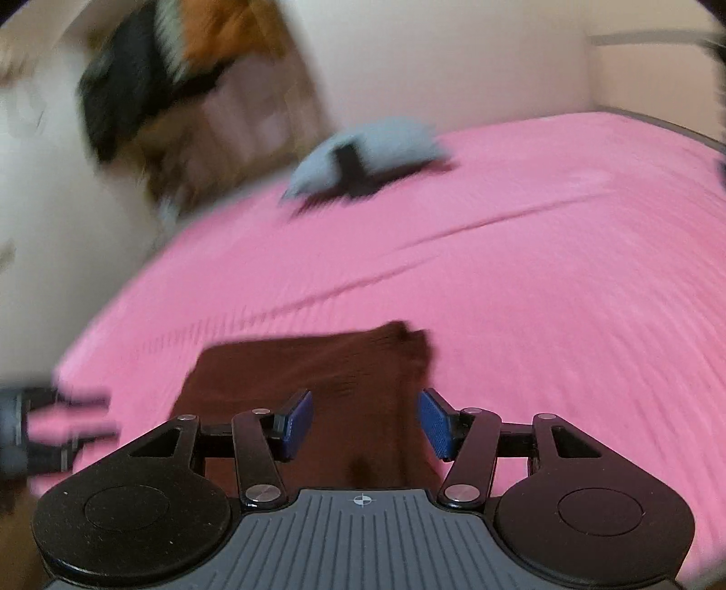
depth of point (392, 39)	0.96 m.
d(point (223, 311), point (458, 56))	1.22 m.
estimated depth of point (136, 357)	0.53 m.
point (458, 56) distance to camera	0.96 m.
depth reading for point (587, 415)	0.19 m.
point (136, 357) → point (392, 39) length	1.32 m.
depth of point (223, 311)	0.53 m.
